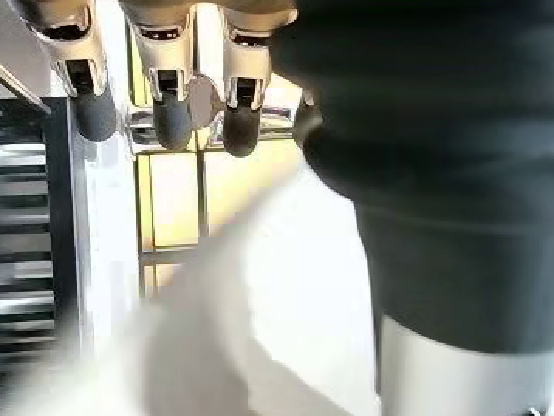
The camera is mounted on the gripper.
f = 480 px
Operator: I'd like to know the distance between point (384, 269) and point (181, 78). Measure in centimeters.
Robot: It's about 11.7 cm.
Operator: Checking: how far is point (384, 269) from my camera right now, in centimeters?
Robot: Point (384, 269) sits about 7.2 cm away.
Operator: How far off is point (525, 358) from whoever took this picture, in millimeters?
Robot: Roughly 69 mm from the viewpoint.
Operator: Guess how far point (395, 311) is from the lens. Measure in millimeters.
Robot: Depth: 75 mm.
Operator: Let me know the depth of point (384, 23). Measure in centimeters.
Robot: Approximately 5.5 cm.
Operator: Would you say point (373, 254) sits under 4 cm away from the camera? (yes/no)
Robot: no
